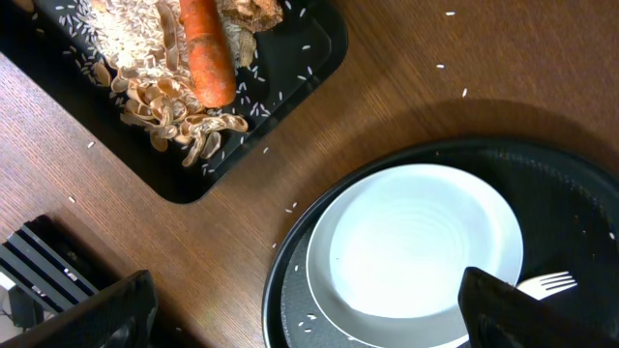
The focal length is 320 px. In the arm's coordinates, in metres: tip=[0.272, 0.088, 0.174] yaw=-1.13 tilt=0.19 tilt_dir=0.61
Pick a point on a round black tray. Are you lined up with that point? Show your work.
Round black tray: pixel (580, 193)
Going straight down, the gripper lands at: (316, 158)
Gap right in the picture: about 0.227 m
Gap up in the picture: about -0.025 m
Picture right, in the arm's axes = (cos(yaw), sin(yaw)) = (cos(-1.13), sin(-1.13)) = (0.427, -0.904)
Picture up, in the arm's axes = (-sin(yaw), cos(yaw)) = (0.904, 0.427)
Move = gap right * picture right + gap up * picture up = 0.227 * (0.427, -0.904) + (-0.025) * (0.904, 0.427) = (0.074, -0.216) m
Target = tip + move = (0.272, 0.088) + (0.074, -0.216) = (0.346, -0.128) m
Distance to move = sqrt(0.074^2 + (-0.216)^2) = 0.228 m
Lined up (within 0.02 m)? 0.228 >= 0.02, so no
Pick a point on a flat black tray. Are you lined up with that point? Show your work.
Flat black tray: pixel (289, 67)
Going straight down, the gripper lands at: (316, 158)
Gap right in the picture: about -0.022 m
Gap up in the picture: about 0.075 m
Picture right, in the arm's axes = (cos(yaw), sin(yaw)) = (cos(-1.13), sin(-1.13)) = (0.427, -0.904)
Picture up, in the arm's axes = (-sin(yaw), cos(yaw)) = (0.904, 0.427)
Move = gap right * picture right + gap up * picture up = -0.022 * (0.427, -0.904) + 0.075 * (0.904, 0.427) = (0.058, 0.052) m
Target = tip + move = (0.272, 0.088) + (0.058, 0.052) = (0.330, 0.140) m
Distance to move = sqrt(0.058^2 + 0.052^2) = 0.078 m
Lined up (within 0.02 m)? 0.078 >= 0.02, so no
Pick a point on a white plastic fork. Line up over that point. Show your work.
White plastic fork: pixel (546, 283)
Going straight down, the gripper lands at: (316, 158)
Gap right in the picture: about 0.219 m
Gap up in the picture: about -0.115 m
Picture right, in the arm's axes = (cos(yaw), sin(yaw)) = (cos(-1.13), sin(-1.13)) = (0.427, -0.904)
Picture up, in the arm's axes = (-sin(yaw), cos(yaw)) = (0.904, 0.427)
Move = gap right * picture right + gap up * picture up = 0.219 * (0.427, -0.904) + (-0.115) * (0.904, 0.427) = (-0.010, -0.247) m
Target = tip + move = (0.272, 0.088) + (-0.010, -0.247) = (0.262, -0.159) m
Distance to move = sqrt((-0.010)^2 + (-0.247)^2) = 0.247 m
Lined up before the move (within 0.02 m)? 0.247 >= 0.02, so no
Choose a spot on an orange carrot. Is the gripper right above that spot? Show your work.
Orange carrot: pixel (206, 53)
Going straight down, the gripper lands at: (316, 158)
Gap right in the picture: about -0.077 m
Gap up in the picture: about 0.081 m
Picture right, in the arm's axes = (cos(yaw), sin(yaw)) = (cos(-1.13), sin(-1.13)) = (0.427, -0.904)
Picture up, in the arm's axes = (-sin(yaw), cos(yaw)) = (0.904, 0.427)
Move = gap right * picture right + gap up * picture up = -0.077 * (0.427, -0.904) + 0.081 * (0.904, 0.427) = (0.040, 0.104) m
Target = tip + move = (0.272, 0.088) + (0.040, 0.104) = (0.312, 0.192) m
Distance to move = sqrt(0.040^2 + 0.104^2) = 0.111 m
Lined up (within 0.02 m)? 0.111 >= 0.02, so no
